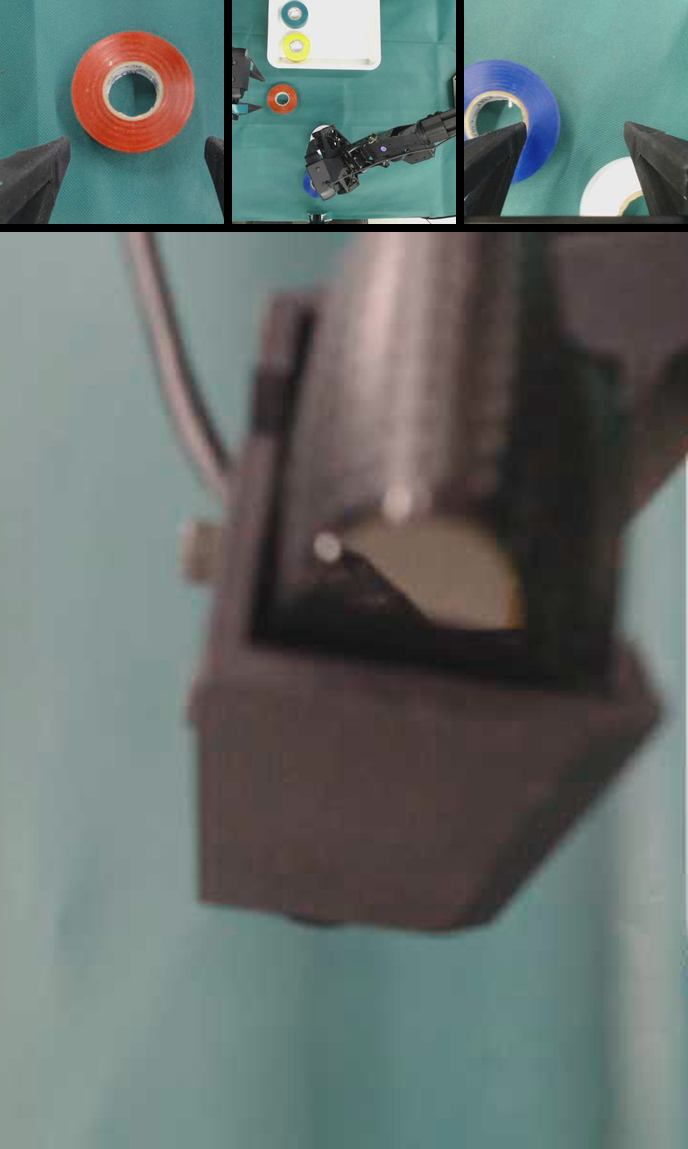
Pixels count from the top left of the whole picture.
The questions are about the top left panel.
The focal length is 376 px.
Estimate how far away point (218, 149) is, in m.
0.14
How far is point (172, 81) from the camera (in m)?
0.23
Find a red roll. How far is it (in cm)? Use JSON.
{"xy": [175, 105], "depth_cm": 22.5}
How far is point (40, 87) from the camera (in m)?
0.24
